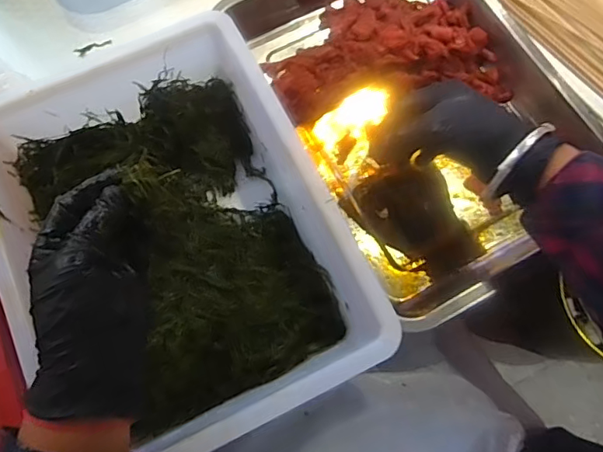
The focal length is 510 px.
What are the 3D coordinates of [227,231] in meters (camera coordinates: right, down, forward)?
(-0.066, 0.005, 0.453)

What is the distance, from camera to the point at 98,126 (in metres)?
0.454

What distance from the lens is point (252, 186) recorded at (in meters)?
0.476

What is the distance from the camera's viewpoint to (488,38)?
1.640 ft

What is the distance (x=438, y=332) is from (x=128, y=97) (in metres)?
0.355

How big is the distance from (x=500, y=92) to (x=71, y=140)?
1.345 ft

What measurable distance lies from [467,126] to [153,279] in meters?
0.275

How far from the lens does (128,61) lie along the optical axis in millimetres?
420

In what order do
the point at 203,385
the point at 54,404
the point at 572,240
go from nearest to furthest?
the point at 54,404 → the point at 572,240 → the point at 203,385

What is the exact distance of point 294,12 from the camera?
1.782ft

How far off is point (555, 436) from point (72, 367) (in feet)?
1.305

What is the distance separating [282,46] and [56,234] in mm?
309

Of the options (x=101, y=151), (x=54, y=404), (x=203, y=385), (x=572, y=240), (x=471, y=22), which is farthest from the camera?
(x=471, y=22)

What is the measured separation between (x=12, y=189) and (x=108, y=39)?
199 millimetres

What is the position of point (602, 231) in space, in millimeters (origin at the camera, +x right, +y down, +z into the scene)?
(189, 2, 338)

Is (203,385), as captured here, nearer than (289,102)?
Yes

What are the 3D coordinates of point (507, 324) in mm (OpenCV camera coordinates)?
(379, 179, 991)

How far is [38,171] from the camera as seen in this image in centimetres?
43.7

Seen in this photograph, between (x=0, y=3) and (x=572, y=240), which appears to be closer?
(x=572, y=240)

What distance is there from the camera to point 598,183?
33.9 centimetres

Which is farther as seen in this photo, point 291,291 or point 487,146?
point 291,291

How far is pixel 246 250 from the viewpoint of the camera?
44.6 centimetres

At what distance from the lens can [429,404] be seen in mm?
414
